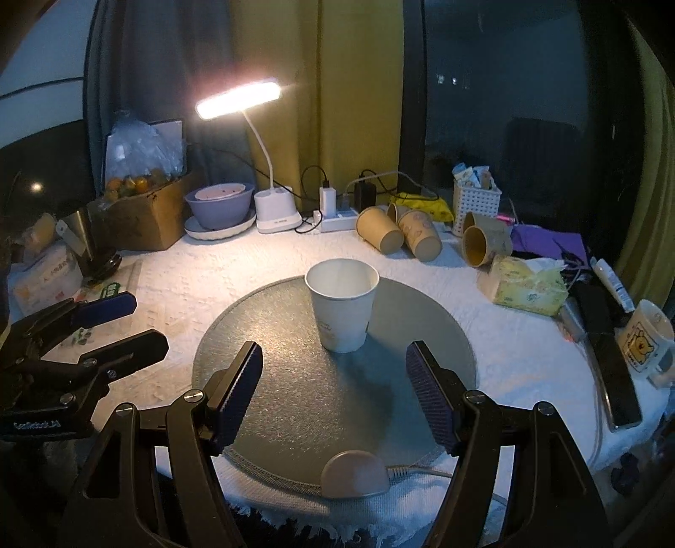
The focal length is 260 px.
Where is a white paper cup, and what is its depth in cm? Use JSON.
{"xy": [343, 286], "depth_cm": 28.5}
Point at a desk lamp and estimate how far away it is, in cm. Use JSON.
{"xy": [277, 213], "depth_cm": 57.4}
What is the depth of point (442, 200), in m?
0.546
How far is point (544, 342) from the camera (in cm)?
25.5
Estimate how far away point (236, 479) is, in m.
0.153
